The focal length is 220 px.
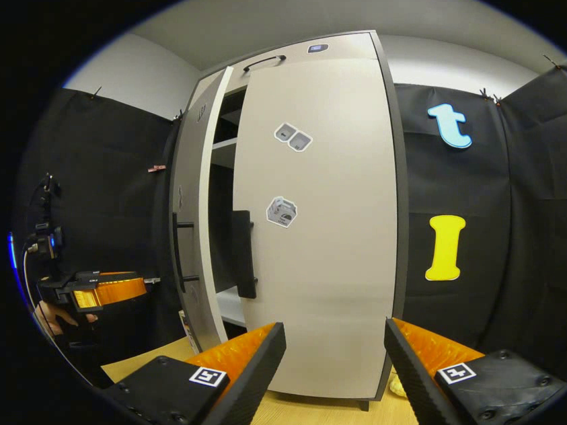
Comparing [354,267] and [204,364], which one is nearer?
[204,364]

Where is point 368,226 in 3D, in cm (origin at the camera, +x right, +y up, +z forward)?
(11.6, -2.1, 27.9)

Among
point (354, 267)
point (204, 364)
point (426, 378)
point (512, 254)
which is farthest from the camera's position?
point (512, 254)

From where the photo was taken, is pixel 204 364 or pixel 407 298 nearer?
pixel 204 364

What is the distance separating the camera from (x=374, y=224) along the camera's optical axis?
0.28 m

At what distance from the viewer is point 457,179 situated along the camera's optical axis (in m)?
0.66

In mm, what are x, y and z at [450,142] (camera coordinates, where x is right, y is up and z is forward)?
(686, 368, 667)

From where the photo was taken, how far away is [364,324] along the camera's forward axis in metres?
0.27

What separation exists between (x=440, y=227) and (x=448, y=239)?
0.225ft

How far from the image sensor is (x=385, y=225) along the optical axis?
0.27m

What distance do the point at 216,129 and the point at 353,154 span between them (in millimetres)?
504

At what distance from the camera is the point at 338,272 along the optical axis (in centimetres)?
29.4

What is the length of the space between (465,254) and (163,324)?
138.3 cm

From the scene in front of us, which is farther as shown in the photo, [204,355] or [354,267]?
[354,267]

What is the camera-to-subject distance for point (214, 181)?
62.1 centimetres

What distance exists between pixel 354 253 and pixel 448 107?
99.0 centimetres

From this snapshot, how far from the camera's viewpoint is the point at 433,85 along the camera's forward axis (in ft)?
2.38

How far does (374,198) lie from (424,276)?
0.69 metres

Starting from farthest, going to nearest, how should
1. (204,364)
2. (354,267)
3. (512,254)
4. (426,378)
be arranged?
(512,254)
(354,267)
(204,364)
(426,378)

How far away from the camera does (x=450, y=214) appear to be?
0.67 meters

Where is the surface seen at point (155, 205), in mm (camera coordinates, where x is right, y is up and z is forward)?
(-622, 50, 898)

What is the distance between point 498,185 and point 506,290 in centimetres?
53.9

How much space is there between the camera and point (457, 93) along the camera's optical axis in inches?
25.66
